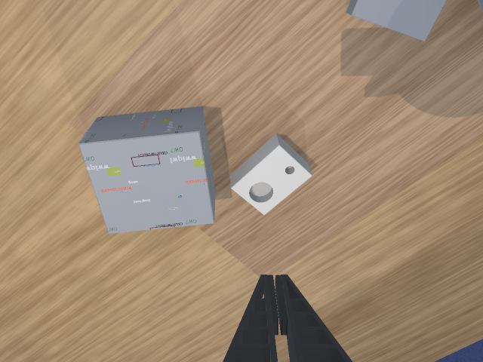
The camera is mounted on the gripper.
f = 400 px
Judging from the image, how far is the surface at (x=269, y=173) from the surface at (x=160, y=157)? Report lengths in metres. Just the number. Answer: 0.10
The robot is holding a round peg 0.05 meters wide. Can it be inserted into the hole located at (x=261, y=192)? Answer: no
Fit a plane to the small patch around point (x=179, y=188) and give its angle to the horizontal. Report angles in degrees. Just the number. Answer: 0
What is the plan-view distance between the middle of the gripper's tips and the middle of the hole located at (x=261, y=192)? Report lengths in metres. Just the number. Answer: 0.09
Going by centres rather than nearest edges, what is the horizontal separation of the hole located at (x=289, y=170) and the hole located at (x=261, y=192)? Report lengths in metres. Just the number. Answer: 0.03
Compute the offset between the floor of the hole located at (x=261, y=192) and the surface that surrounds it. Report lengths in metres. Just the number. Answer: 0.01
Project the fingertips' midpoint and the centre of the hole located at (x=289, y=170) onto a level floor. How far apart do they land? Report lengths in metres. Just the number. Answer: 0.08
